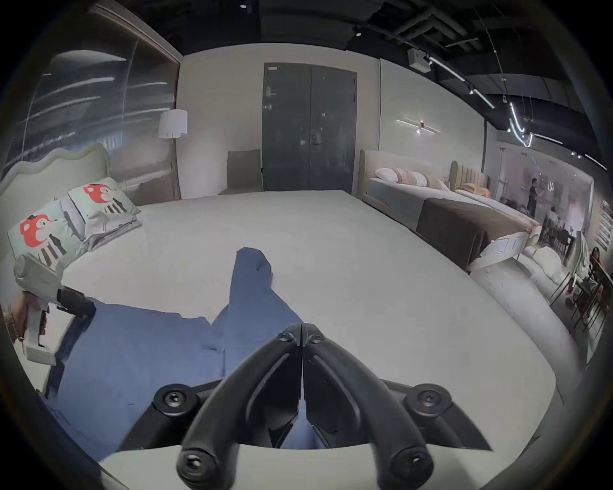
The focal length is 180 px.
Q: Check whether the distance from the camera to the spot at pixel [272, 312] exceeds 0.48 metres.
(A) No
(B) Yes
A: A
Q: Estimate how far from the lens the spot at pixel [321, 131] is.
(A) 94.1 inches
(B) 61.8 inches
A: A
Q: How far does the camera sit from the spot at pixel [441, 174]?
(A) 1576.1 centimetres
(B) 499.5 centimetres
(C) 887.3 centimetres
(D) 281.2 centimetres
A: D
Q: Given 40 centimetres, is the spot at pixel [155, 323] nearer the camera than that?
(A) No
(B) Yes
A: B
